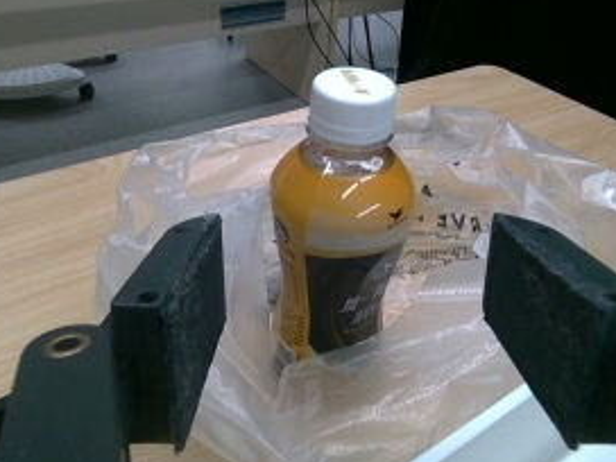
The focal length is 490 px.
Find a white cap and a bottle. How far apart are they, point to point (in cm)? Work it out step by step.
White cap: at (354, 91), depth ≈ 16.3 cm
Bottle: at (340, 184), depth ≈ 17.3 cm
Offset across the image ≈ 3.0 cm
Depth offset = 17.3 - 16.3 = 1.0 cm
Distance = √(offset across the image² + depth offset²) = √(3.0² + 1.0²) = 3.2 cm
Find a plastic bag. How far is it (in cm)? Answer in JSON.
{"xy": [322, 431], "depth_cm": 15.6}
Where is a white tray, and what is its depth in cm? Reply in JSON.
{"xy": [506, 454], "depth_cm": 19.1}
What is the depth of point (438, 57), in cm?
145.2
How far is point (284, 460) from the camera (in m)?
0.146
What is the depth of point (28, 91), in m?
1.612
